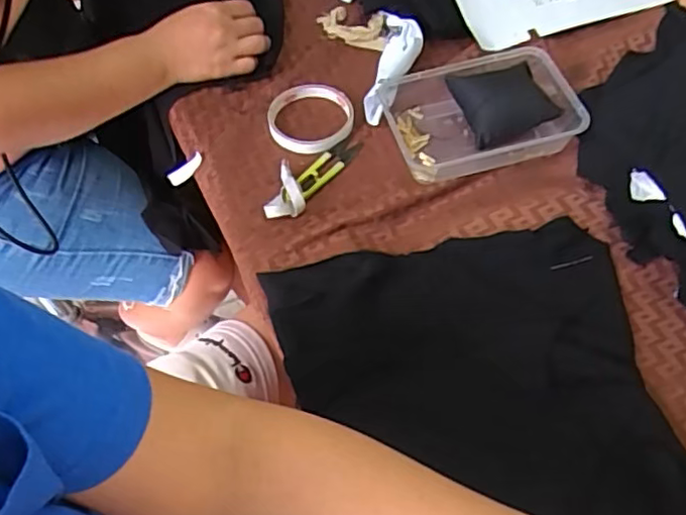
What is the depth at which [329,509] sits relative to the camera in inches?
12.36

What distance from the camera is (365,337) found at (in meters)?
0.493

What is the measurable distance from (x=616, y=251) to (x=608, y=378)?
0.127 metres

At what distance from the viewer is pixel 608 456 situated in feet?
1.462

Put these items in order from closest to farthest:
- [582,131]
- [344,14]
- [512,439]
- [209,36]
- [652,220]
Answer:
[512,439] → [652,220] → [582,131] → [209,36] → [344,14]

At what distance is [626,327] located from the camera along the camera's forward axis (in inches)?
20.38

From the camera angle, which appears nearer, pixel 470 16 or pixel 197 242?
pixel 470 16

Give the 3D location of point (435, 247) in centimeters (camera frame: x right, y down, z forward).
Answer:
(8.2, -0.8, 55.5)

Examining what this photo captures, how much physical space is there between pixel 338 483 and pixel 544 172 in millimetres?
397

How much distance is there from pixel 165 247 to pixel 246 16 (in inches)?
11.92

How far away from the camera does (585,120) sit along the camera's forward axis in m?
0.578

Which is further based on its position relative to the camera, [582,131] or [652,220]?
[582,131]

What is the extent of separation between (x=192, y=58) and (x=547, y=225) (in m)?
0.392

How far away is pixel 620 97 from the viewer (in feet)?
1.917

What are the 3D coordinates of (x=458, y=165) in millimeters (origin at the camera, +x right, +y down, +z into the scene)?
(105, -84, 572)

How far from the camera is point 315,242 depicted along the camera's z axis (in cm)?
55.1

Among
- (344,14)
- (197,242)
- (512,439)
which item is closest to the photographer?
(512,439)

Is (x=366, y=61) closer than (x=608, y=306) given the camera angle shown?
No

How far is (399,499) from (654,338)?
304mm

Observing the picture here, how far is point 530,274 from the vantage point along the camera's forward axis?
0.539 metres

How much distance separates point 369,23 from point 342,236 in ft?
0.914

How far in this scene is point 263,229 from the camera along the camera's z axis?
1.833ft

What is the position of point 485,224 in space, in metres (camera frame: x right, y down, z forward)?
(0.130, -0.029, 0.570)
